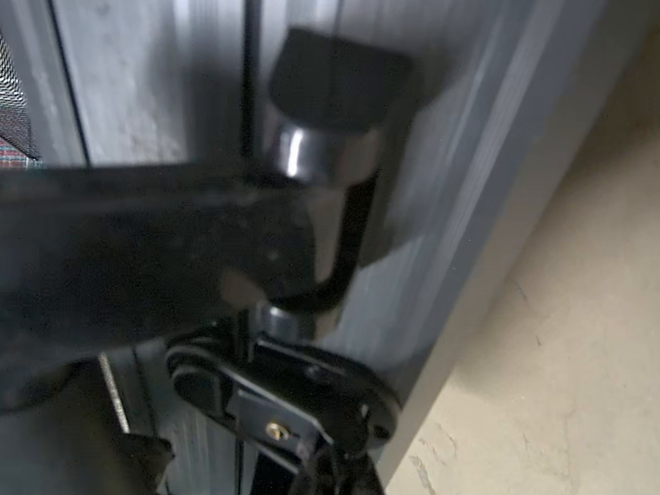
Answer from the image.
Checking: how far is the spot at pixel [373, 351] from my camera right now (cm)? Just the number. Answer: 9.7
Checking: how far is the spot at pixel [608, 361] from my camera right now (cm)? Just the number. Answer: 16.1
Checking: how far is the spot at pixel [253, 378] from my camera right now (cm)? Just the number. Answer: 10.1
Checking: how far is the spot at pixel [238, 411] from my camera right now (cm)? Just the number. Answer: 10.7
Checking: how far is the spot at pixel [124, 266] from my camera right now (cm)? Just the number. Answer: 4.7
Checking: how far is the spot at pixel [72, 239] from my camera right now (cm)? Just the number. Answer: 4.3
